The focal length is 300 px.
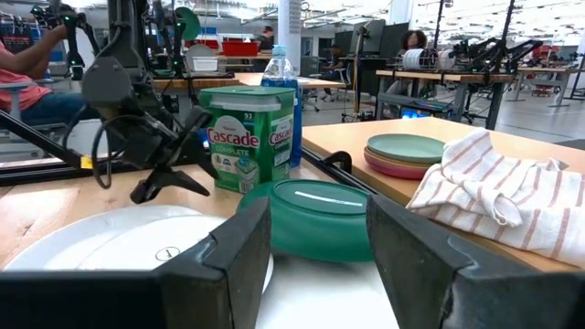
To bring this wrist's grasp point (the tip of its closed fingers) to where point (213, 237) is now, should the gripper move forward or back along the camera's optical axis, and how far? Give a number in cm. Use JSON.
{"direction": "back", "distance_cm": 3.6}

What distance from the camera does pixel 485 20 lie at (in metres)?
4.516

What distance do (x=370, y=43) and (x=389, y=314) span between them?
4.433m

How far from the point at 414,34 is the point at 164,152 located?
3958 mm

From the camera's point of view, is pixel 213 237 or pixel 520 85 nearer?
pixel 213 237

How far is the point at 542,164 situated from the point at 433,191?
271 millimetres

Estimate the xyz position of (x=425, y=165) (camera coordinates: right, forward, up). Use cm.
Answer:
(28.5, 63.2, -0.4)

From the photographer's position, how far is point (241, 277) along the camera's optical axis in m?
0.069

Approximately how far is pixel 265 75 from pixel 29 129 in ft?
1.654

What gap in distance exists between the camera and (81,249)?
0.387 meters

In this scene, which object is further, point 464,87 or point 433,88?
point 433,88

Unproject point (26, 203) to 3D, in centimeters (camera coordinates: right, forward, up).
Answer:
(-47.4, 52.6, -7.0)

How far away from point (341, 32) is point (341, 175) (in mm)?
5039

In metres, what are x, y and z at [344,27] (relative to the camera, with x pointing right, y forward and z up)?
(0.929, 5.271, 2.427)

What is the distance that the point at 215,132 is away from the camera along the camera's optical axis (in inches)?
22.40

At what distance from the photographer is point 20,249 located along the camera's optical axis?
40.1cm

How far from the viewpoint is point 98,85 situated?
392 mm

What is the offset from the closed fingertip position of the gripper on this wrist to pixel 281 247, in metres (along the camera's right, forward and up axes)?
(-0.024, 0.250, -0.082)

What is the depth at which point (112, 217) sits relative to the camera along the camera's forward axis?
0.450 m

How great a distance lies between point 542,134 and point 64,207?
448.9 centimetres

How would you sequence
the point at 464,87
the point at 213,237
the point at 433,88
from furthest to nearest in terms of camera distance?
1. the point at 433,88
2. the point at 464,87
3. the point at 213,237

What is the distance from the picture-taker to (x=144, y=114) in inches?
18.15

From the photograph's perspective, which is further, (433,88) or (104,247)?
(433,88)

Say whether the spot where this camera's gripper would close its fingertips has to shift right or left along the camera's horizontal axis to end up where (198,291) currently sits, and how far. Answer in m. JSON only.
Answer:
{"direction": "left", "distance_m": 0.025}

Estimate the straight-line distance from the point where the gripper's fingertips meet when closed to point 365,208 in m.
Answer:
0.303

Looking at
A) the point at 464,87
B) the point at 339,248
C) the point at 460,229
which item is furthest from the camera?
the point at 464,87

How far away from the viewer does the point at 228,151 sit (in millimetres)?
575
